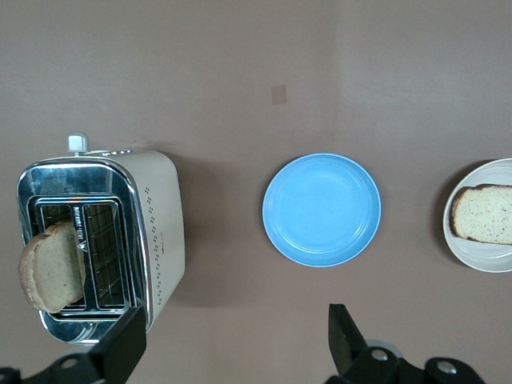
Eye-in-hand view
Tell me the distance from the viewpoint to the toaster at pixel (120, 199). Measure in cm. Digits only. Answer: 36.7
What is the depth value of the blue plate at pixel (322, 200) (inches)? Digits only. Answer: 21.0
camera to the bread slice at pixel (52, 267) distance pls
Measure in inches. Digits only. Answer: 14.5
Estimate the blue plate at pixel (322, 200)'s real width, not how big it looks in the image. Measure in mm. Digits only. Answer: 199
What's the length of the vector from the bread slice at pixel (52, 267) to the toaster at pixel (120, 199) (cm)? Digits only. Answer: 11.7
